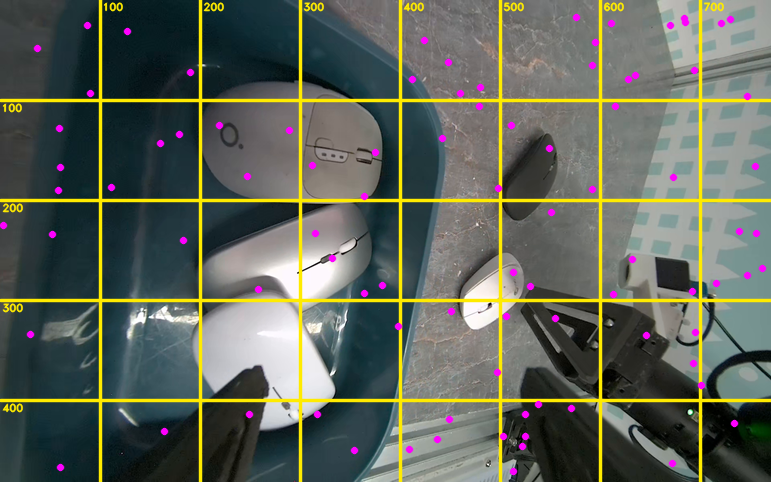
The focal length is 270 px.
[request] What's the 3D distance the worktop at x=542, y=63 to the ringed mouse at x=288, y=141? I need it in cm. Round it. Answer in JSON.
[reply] {"answer_cm": 33}
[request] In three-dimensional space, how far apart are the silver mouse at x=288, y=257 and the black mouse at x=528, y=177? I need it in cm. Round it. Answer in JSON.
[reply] {"answer_cm": 27}
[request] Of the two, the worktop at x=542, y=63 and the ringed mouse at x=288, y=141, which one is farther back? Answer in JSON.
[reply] {"answer": "worktop"}
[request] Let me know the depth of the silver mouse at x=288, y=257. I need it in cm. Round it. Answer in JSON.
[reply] {"answer_cm": 16}
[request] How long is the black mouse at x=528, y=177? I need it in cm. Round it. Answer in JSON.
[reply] {"answer_cm": 10}
